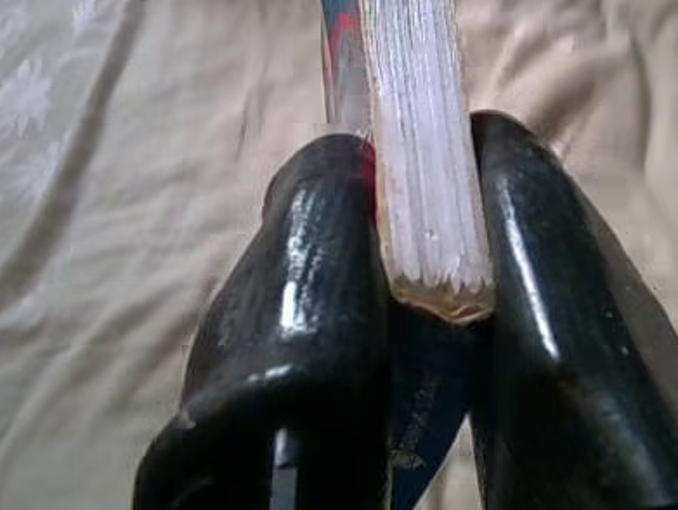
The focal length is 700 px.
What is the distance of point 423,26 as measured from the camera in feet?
0.28

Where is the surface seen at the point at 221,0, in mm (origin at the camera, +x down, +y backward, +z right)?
(-221, -595, -103)

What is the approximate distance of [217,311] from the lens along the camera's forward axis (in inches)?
2.55

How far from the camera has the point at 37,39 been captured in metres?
0.68

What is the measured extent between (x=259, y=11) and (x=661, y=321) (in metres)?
0.56

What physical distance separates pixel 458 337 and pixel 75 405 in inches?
17.67

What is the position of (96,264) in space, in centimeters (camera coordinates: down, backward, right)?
(0.6, -51.3, -17.3)

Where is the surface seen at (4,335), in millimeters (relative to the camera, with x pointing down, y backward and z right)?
(56, -519, -237)

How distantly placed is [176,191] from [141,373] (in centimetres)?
13.5

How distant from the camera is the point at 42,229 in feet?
1.81

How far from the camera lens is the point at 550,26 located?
44.8 cm

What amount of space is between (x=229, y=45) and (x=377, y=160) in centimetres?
52.7

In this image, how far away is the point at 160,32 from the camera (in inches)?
23.92

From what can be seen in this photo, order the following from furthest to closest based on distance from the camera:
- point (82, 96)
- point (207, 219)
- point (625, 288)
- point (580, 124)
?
point (82, 96)
point (207, 219)
point (580, 124)
point (625, 288)

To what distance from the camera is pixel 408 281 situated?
6.3 centimetres

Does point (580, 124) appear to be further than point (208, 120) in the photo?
No

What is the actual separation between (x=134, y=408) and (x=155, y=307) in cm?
6.5

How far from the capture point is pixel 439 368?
0.07 meters

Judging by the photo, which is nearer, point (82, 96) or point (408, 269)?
point (408, 269)

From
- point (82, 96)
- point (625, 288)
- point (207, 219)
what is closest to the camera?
point (625, 288)

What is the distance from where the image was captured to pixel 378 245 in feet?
0.21

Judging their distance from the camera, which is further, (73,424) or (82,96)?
(82,96)
